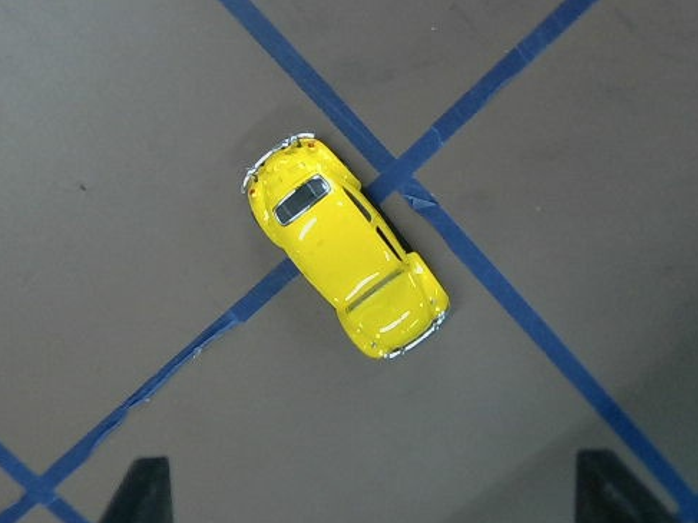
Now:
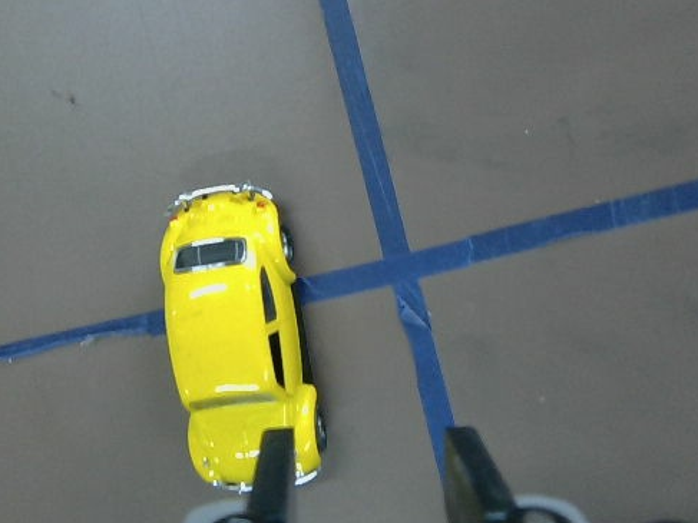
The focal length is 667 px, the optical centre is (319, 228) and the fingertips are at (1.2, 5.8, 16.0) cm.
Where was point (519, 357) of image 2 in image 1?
[508, 189]
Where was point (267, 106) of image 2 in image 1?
[236, 111]
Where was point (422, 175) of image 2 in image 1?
[376, 100]
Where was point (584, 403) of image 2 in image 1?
[566, 195]
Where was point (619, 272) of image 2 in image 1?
[546, 92]
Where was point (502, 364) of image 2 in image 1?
[499, 201]
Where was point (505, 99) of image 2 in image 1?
[405, 14]
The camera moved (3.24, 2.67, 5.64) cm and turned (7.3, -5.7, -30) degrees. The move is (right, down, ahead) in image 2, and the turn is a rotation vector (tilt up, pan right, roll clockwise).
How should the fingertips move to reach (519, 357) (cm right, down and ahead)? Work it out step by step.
Match in image 1: (508, 189)
Lens distortion: small
With the camera's turn undone = (508, 189) rotated by (-7.3, 5.7, 30) degrees = (553, 392)
Shift in y = 392 − 357 = 35 px
Pixels from centre = 392 − 228 = 164 px
Depth = (focal length × move down − pixels from centre × move ahead) ÷ shift = (667 × 2.67 − 164 × 5.64) ÷ 35 = (1780.89 − 924.96) ÷ 35 = 855.93 ÷ 35 = 24.5 cm
Right of the camera = (x − centre x) × depth ÷ focal length = (519 − 319) × 24.5 ÷ 667 = 7.3 cm
Down from the camera = (y − centre y) × depth ÷ focal length = (357 − 228) × 24.5 ÷ 667 = 4.7 cm
Offset = (right, down, depth) − fingertips = (7.3, 4.7, 24.5) − (1.2, 5.8, 16.0) = (6.1, -1.1, 8.5) cm
Between the fingers? no
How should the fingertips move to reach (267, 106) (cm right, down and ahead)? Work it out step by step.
Match in image 1: (236, 111)
Lens distortion: small
With the camera's turn undone = (236, 111) rotated by (-7.3, 5.7, 30) degrees = (347, 185)
Shift in x = 347 − 267 = 80 px
Pixels from centre = 347 − 319 = 28 px
Depth = (focal length × move right − pixels from centre × move ahead) ÷ shift = (667 × 3.24 − 28 × 5.64) ÷ 80 = (2161.08 − 157.92) ÷ 80 = 2003.16 ÷ 80 = 25.0 cm
Right of the camera = (x − centre x) × depth ÷ focal length = (267 − 319) × 25.0 ÷ 667 = -1.9 cm
Down from the camera = (y − centre y) × depth ÷ focal length = (106 − 228) × 25.0 ÷ 667 = -4.6 cm
Offset = (right, down, depth) − fingertips = (-1.9, -4.6, 25.0) − (1.2, 5.8, 16.0) = (-3.1, -10.4, 9.0) cm
Between the fingers? no
